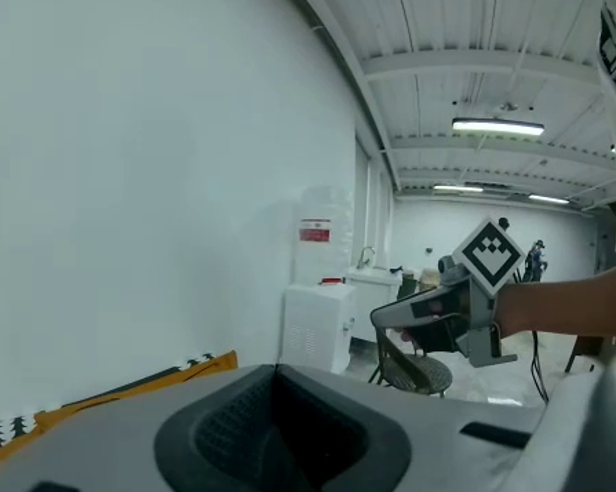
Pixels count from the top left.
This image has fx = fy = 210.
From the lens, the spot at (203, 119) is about 63 cm away.
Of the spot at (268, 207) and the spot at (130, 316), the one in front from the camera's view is the spot at (130, 316).
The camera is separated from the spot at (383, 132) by 318 cm.
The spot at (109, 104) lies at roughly 35 cm from the camera.
